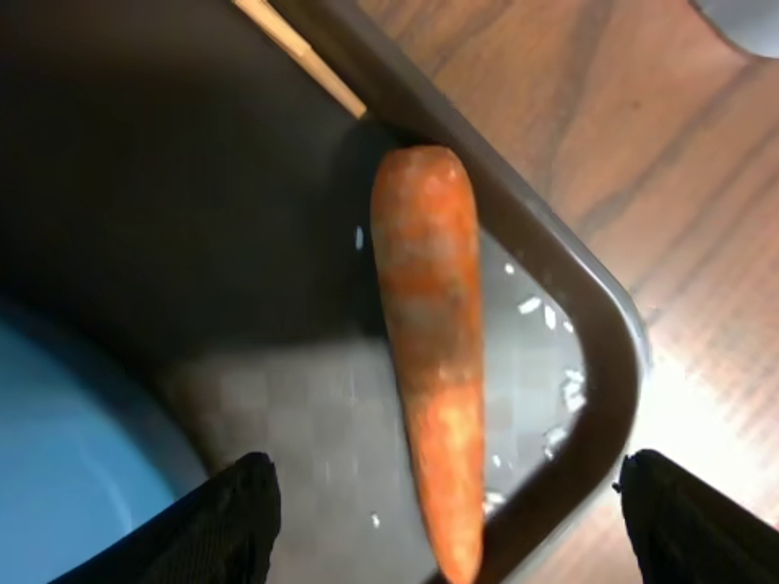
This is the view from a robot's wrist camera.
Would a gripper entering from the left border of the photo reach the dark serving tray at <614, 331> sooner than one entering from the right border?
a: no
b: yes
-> a: no
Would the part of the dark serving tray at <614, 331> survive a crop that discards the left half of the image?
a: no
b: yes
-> b: yes
